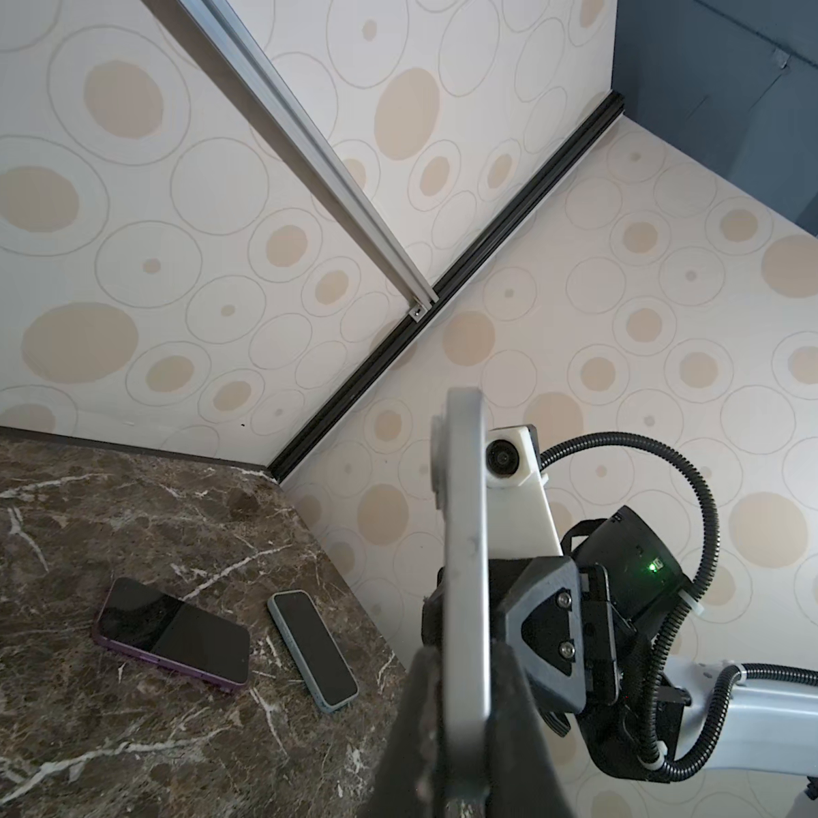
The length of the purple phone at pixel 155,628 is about 0.143 meters.
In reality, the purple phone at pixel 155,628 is 0.061 meters wide.
